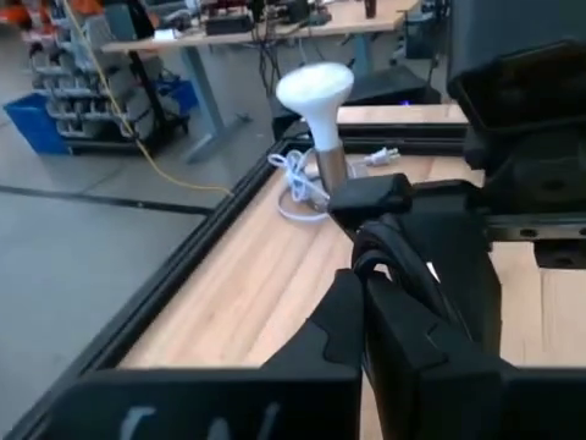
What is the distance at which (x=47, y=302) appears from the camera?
1.951 meters

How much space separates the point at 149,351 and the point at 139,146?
8.678 feet

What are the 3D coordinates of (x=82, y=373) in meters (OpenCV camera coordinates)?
(-0.202, 0.148, 0.396)

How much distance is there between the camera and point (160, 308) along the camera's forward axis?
46.1 cm

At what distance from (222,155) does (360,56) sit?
1207 millimetres

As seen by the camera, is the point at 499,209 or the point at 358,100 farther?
the point at 358,100

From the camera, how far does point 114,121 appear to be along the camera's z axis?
2898mm

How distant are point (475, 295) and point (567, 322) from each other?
0.278m

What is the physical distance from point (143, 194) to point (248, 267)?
7.566ft

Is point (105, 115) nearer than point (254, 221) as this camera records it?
No

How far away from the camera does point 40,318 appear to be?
6.145ft

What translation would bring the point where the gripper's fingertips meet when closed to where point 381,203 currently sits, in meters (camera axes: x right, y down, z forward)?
(0.016, -0.027, 0.047)

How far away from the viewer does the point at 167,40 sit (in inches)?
86.17

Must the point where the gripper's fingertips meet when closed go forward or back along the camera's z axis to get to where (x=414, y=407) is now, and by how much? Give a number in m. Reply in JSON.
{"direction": "back", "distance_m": 0.046}

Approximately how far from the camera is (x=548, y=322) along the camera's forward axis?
33.2cm

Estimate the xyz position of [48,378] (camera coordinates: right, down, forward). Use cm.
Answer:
(-92.8, 60.4, 157.7)

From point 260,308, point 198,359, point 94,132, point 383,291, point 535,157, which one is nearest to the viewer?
point 383,291

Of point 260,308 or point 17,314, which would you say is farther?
point 17,314

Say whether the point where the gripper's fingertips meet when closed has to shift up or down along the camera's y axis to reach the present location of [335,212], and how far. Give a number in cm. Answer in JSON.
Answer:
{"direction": "up", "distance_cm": 2.3}

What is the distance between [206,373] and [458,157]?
0.599m

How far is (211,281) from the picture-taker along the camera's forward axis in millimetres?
482

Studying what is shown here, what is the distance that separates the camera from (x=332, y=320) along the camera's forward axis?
74 mm

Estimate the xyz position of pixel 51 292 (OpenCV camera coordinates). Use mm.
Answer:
(-1159, 352, 2004)

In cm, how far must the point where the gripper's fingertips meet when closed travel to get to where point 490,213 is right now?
7.5

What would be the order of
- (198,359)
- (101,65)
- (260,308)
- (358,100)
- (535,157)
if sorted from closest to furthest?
(535,157) → (198,359) → (260,308) → (358,100) → (101,65)

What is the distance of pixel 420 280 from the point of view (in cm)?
9.7

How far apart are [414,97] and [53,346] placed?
1.721 m
